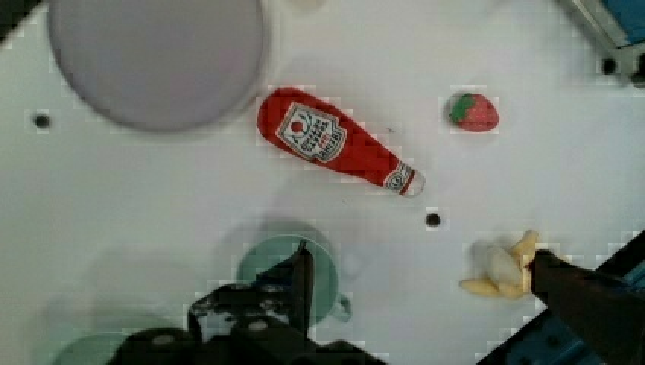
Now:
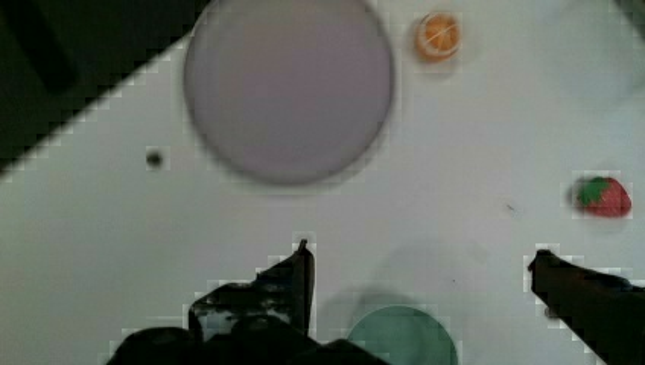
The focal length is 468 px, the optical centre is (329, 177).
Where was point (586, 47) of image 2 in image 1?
out of view
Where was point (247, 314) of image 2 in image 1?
on the gripper
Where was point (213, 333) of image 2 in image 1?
on the gripper
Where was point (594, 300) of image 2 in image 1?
on the gripper
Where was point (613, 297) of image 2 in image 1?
on the gripper
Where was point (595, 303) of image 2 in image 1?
on the gripper
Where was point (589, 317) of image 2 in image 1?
on the gripper
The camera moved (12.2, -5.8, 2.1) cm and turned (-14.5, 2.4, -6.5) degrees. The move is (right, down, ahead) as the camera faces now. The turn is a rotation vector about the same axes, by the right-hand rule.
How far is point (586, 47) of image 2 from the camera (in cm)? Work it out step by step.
In image 1: out of view, so can't triangulate
Depth ≈ 54.7 cm
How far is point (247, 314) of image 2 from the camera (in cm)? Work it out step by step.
In image 1: it moves with the camera, so can't triangulate
Depth ≈ 10.8 cm
